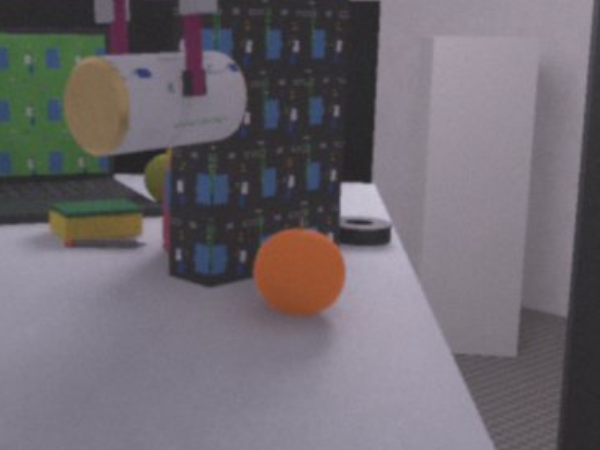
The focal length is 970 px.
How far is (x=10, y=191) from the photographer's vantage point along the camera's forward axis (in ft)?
3.990

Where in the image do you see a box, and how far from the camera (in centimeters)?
(281, 121), 90.2 centimeters

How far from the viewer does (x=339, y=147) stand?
3.197ft

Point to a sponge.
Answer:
(97,219)

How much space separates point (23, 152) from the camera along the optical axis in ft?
4.265

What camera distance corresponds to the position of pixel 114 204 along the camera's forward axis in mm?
1065

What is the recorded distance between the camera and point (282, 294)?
0.772m

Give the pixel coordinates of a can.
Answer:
[150, 101]

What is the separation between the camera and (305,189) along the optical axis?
94.5 cm

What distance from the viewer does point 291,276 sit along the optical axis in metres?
0.766

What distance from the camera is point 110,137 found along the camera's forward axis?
61.7 centimetres
